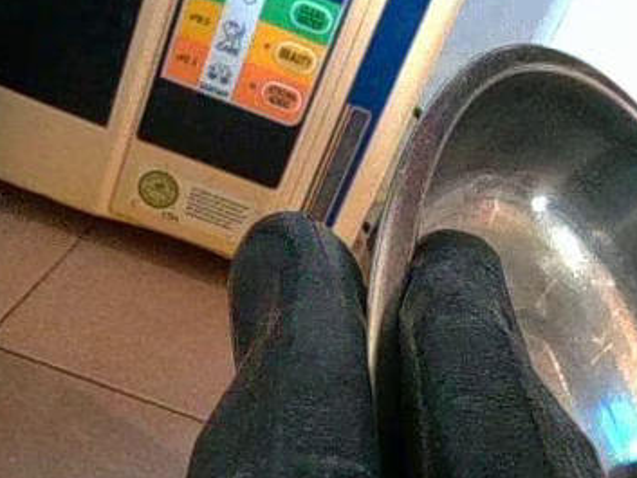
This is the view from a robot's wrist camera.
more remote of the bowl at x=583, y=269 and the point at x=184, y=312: point at x=184, y=312
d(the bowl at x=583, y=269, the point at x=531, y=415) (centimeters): 15
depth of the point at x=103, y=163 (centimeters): 34
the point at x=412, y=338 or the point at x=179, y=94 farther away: point at x=179, y=94
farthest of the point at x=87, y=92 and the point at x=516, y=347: point at x=87, y=92
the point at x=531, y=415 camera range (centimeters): 6
